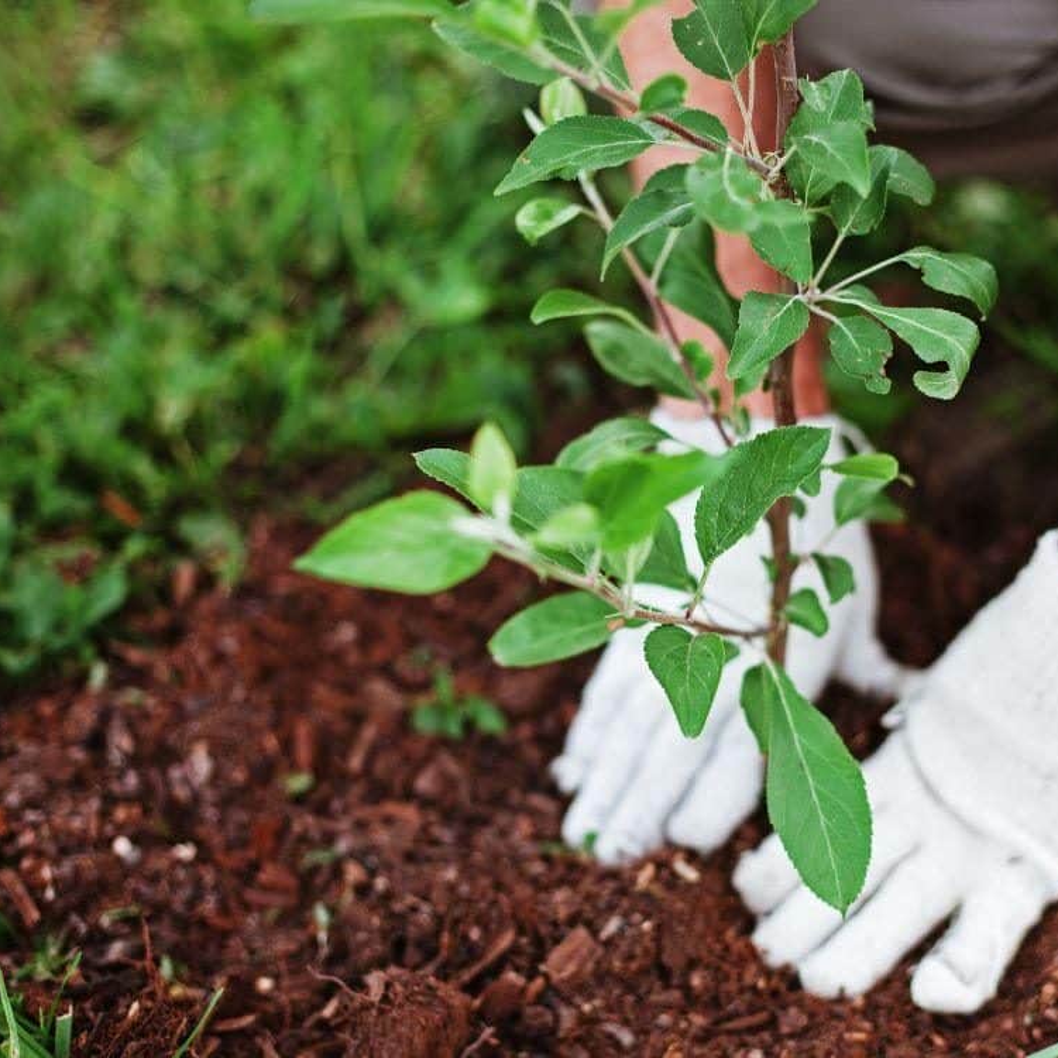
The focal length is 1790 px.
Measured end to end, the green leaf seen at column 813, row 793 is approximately 4 in.
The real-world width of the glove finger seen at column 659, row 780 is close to 1 in.
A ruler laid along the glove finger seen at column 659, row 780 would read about 4 in.
